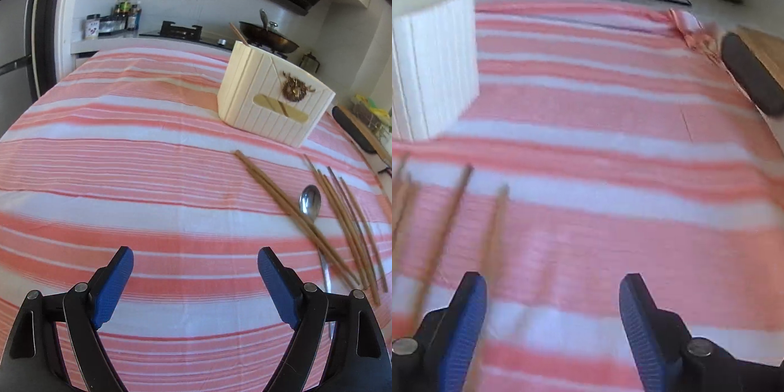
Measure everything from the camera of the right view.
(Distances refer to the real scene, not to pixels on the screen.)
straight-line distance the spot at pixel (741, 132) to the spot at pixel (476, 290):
33.6 centimetres
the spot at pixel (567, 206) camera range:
25.5 centimetres
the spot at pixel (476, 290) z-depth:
10.5 centimetres
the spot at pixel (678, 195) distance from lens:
27.5 centimetres
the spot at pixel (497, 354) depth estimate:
16.9 centimetres
